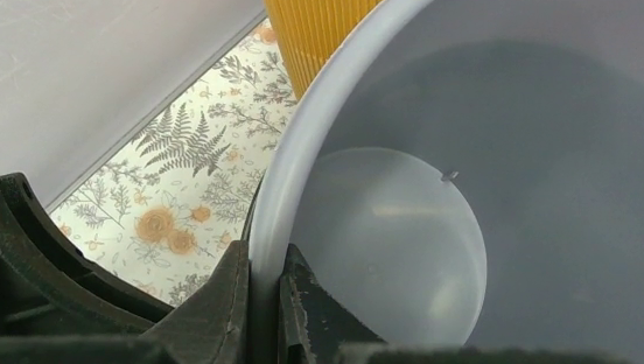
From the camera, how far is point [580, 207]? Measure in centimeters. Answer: 22.1 centimeters
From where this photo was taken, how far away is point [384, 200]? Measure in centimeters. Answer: 21.7 centimeters
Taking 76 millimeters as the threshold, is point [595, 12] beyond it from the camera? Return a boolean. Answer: true
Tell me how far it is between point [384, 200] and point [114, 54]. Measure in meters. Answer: 0.502 meters
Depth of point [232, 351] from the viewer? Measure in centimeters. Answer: 7.1 centimeters
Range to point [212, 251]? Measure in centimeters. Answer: 54.4 centimeters
